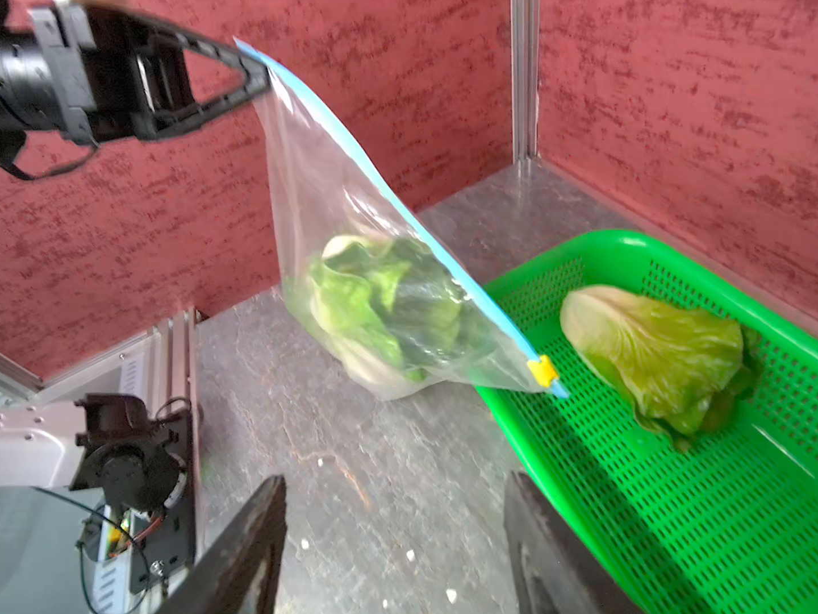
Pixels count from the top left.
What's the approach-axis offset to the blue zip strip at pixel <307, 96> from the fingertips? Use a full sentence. Along the gripper's pointing direction, the blue zip strip at pixel <307, 96> lies ahead of the fingertips by 196 millimeters.
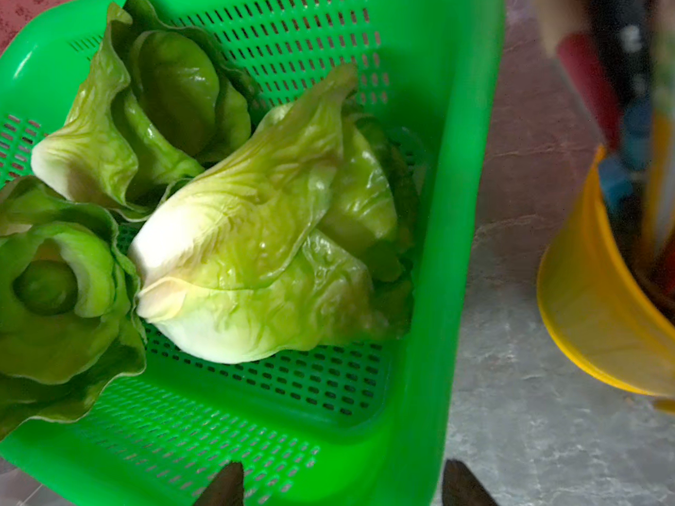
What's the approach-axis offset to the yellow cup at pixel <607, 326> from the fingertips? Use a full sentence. Along the gripper's pointing direction, the yellow cup at pixel <607, 326> lies ahead of the fingertips by 33 millimeters.
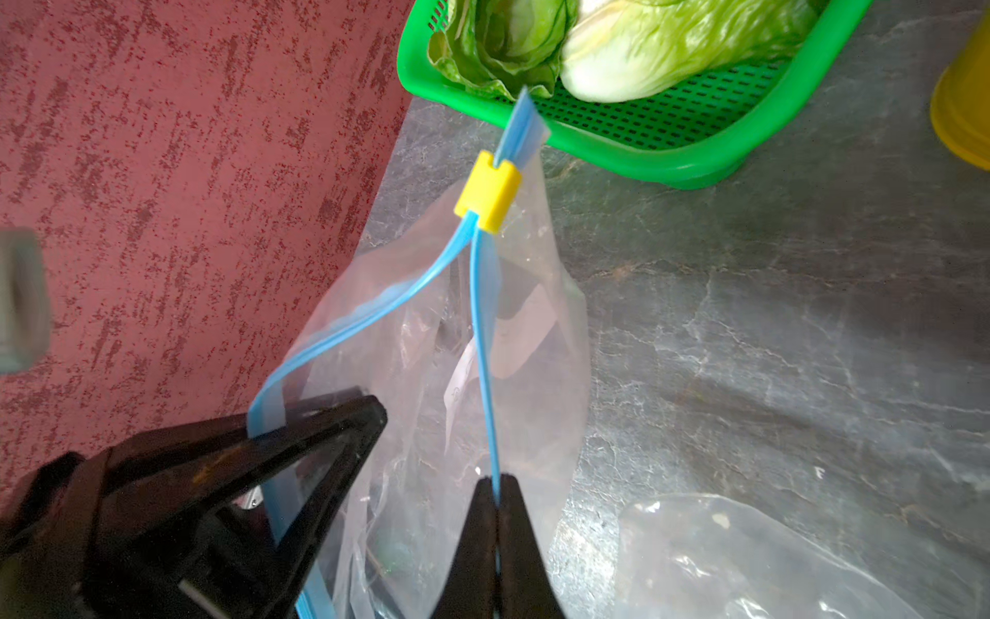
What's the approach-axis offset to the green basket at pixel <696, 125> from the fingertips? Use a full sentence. Along the gripper's pointing direction, the green basket at pixel <696, 125> lies ahead of the fingertips by 235 millimeters.
